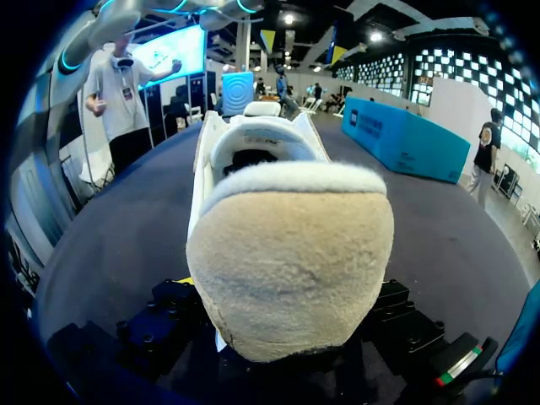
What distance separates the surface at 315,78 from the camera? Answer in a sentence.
The distance from the camera to the surface at 315,78 is 482.2 centimeters.
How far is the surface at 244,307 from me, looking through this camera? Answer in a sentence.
In this image, the depth of the surface at 244,307 is roughly 4.5 centimeters.
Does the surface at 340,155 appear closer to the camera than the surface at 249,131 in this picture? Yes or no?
no
